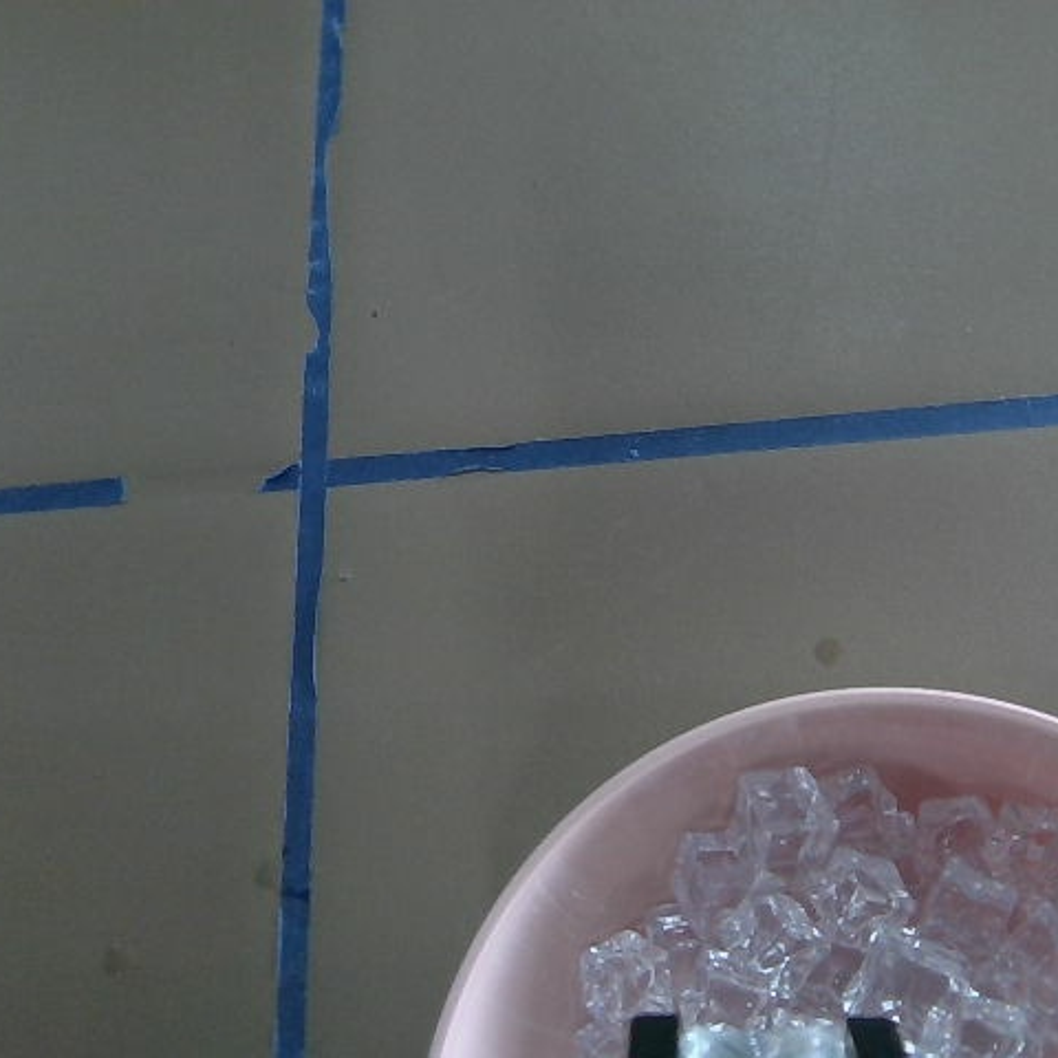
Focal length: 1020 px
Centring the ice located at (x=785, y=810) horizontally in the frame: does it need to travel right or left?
left

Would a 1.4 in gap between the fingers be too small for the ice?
no

